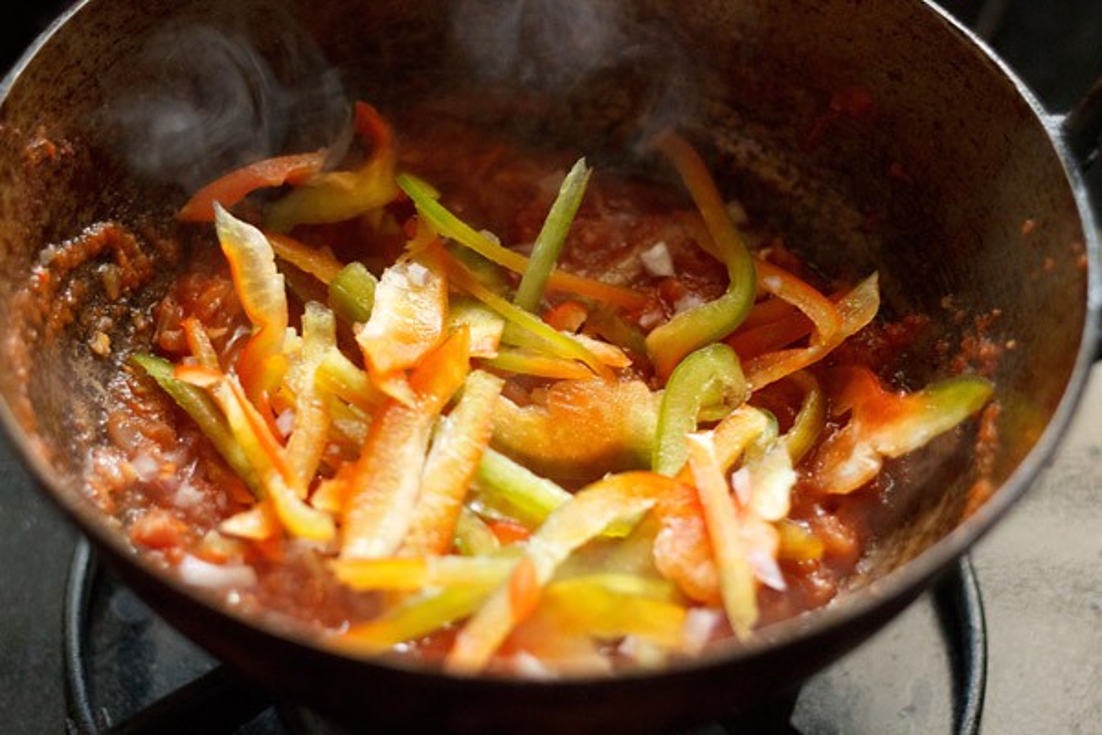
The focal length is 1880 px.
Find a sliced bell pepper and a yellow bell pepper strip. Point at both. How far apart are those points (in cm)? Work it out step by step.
Sliced bell pepper: pixel (506, 254), depth: about 46.1 cm
Yellow bell pepper strip: pixel (730, 254), depth: about 46.3 cm
Difference across the image: about 5.5 cm
Depth difference = 46.3 - 46.1 = 0.2 cm
Total distance = sqrt(difference across the image^2 + depth difference^2) = sqrt(5.5^2 + 0.2^2) = 5.5 cm
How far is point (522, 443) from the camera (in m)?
0.42
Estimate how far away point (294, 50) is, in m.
0.47
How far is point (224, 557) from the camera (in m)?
0.40
